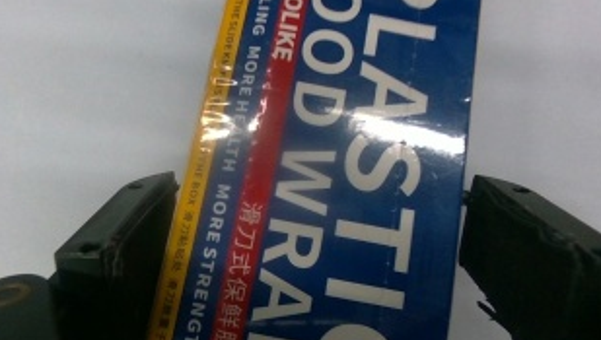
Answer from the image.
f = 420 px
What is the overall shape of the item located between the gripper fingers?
Rectangular
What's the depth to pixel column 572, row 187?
Somewhere near 137 mm.
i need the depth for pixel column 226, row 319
About 73 mm.
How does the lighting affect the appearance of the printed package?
It causes bright glare
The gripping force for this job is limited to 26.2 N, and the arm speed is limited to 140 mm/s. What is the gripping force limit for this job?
26.2 N
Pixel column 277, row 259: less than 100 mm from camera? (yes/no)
yes
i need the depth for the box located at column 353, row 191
The depth is 79 mm.
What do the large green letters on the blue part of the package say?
The large letters are white, not green.
